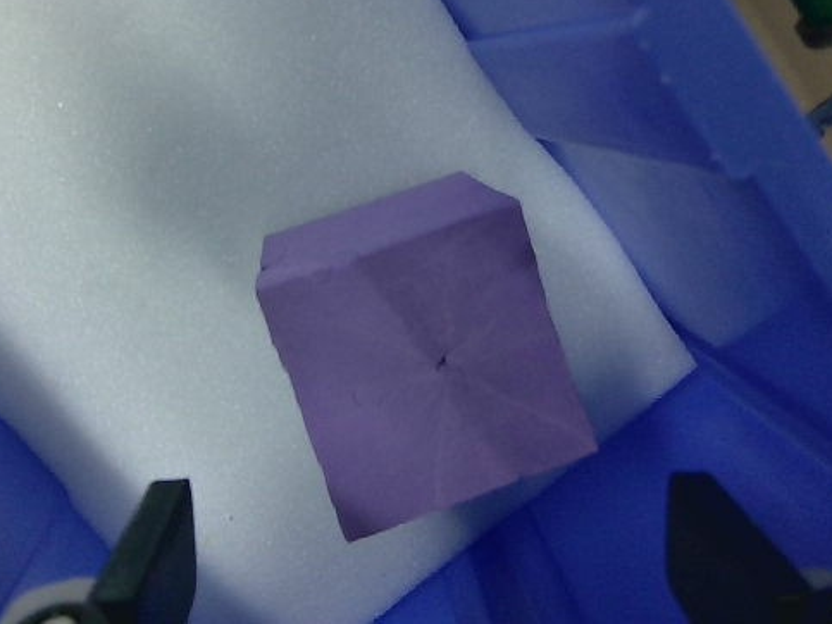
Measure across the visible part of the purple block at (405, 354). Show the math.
Physical span ≈ 5.7 cm
Endpoints: (296, 394), (546, 304)
Span in pixels = √((546 − 296)² + (394 − 304)²) = 266 px
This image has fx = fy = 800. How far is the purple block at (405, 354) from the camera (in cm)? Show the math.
Distance from the camera = focal length × physical span / span in pixels = 800 × 5.7 / 266 = 17.1 cm
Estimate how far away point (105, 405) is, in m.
0.230
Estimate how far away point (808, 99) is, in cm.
25.8
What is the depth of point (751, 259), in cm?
14.9
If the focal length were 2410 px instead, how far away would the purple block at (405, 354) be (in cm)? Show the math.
Distance from the camera = focal length × physical span / span in pixels = 2410 × 5.7 / 266 = 51.6 cm
